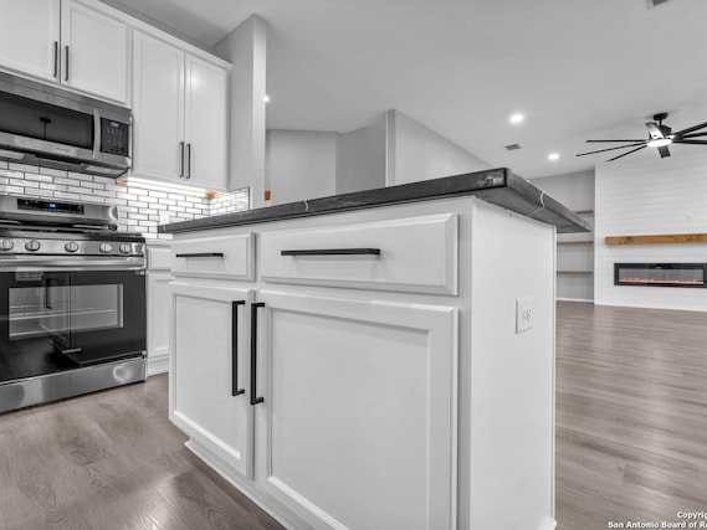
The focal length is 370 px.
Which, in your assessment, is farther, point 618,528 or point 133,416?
point 133,416

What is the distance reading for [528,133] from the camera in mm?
5635

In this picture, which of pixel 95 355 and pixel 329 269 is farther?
pixel 95 355

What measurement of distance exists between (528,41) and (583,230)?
2971 millimetres

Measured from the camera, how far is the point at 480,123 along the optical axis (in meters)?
5.22

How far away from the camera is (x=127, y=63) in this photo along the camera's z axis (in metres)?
2.46

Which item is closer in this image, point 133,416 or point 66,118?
point 133,416

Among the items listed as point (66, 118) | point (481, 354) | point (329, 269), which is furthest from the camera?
point (66, 118)

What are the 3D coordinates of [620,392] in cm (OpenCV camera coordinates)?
(161, 77, 228)

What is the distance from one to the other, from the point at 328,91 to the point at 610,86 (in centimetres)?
312

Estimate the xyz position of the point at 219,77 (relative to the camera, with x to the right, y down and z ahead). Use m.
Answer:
(-1.08, -1.51, 2.96)

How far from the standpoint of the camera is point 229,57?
304cm

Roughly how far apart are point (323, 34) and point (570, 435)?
3.31 meters

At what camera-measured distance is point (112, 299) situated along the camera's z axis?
2323 mm

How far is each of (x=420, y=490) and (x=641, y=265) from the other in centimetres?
823

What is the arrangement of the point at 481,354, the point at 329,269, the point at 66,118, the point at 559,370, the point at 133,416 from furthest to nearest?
the point at 559,370 → the point at 66,118 → the point at 133,416 → the point at 329,269 → the point at 481,354

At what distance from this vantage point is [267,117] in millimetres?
4836

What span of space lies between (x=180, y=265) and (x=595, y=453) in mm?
1866

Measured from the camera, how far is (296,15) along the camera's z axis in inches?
112

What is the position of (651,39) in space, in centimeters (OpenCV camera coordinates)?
(261, -198, 330)

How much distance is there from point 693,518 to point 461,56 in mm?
3638

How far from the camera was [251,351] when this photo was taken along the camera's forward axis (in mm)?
1060

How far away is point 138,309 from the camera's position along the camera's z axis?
2447mm
